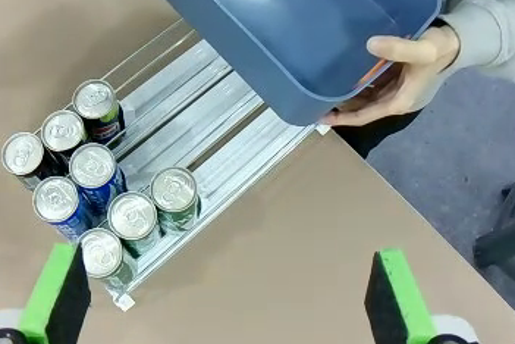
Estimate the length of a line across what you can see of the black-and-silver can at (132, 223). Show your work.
Physical size ≈ 4.8 cm
Endpoints: (118, 235), (153, 206)
Apparent size = √((153 − 118)² + (235 − 206)²) = 45 px
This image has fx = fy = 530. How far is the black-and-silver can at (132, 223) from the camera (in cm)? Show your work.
Distance = focal length × physical size / apparent size = 530 × 4.8 / 45 = 56.5 cm
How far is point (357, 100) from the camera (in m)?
0.514
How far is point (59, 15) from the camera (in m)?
0.811
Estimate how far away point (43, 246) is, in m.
0.663
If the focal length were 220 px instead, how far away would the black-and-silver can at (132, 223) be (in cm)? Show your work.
Distance = focal length × physical size / apparent size = 220 × 4.8 / 45 = 23.5 cm
